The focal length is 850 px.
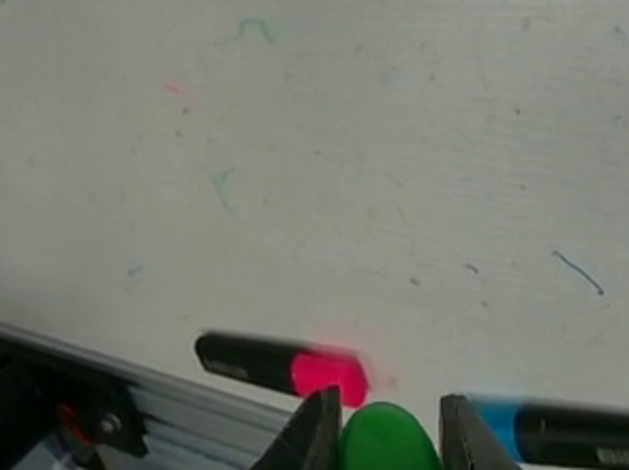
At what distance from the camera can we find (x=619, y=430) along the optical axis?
32.8 cm

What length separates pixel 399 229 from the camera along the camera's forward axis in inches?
13.52

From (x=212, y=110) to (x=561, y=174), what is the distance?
15.4 centimetres

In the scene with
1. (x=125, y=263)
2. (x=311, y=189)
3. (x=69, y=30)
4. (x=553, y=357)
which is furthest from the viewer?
(x=125, y=263)

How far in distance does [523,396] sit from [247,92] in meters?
0.174

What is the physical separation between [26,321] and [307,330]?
0.848ft

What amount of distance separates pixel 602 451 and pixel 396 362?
0.340 ft

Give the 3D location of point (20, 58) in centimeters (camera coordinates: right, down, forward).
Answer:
(-14.1, -8.5, 41.9)

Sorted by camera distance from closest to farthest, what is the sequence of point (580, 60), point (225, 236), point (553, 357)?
point (580, 60) < point (553, 357) < point (225, 236)

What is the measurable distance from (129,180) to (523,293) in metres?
0.207

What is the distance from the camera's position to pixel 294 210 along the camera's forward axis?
1.220 ft

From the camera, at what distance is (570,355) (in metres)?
0.330

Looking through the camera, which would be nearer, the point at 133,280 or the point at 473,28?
the point at 473,28

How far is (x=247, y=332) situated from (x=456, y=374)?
124 mm

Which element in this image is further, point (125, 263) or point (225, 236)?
point (125, 263)

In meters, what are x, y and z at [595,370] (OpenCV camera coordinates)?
(0.112, 0.054, 0.327)

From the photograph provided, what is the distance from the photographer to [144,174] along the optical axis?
0.418m

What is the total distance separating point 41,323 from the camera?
1.910ft

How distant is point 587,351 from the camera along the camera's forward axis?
0.324 meters

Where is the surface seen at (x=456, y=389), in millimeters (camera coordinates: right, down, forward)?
(65, 71, 383)

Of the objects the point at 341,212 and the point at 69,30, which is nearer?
the point at 341,212

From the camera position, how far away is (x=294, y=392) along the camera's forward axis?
1.409ft

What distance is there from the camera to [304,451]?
0.358ft
